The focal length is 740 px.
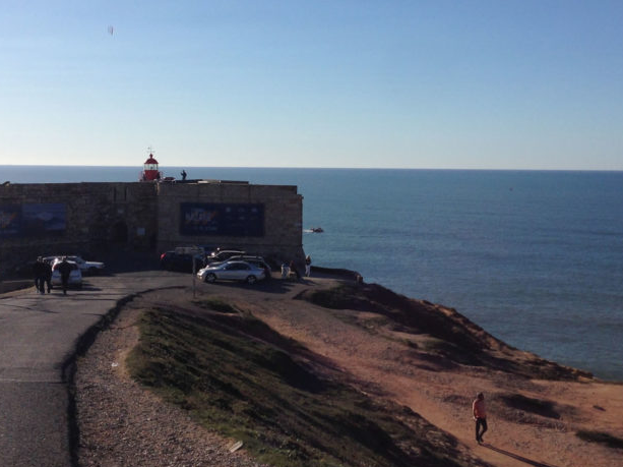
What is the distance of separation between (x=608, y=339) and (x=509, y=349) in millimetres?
13111

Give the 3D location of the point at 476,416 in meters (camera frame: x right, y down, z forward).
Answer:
(4.67, 5.19, 21.13)

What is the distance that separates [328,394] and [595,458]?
8.25m

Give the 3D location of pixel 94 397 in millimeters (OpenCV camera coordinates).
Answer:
(-3699, 2784, 12836)

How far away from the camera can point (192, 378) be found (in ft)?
49.5

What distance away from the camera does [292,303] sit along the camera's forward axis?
1306 inches

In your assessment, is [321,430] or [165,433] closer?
[165,433]

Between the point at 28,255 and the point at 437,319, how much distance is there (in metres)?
21.7

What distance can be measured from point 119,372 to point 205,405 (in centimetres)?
231

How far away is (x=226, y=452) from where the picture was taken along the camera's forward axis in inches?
422

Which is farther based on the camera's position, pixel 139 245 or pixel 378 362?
pixel 139 245

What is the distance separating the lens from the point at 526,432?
921 inches

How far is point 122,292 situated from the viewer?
2821cm

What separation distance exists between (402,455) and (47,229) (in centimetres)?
2882

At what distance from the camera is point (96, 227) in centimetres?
4291

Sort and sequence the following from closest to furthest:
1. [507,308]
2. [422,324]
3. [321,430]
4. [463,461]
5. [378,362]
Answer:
[321,430]
[463,461]
[378,362]
[422,324]
[507,308]

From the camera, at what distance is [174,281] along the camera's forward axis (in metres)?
33.5

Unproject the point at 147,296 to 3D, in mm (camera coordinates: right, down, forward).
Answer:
(-6023, 2321, 27623)

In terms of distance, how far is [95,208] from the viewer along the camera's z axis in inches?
1675

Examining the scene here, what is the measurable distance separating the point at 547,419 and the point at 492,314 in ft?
103

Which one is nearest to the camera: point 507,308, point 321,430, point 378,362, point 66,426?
point 66,426

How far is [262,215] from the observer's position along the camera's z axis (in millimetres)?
42160

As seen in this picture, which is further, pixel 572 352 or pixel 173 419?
pixel 572 352
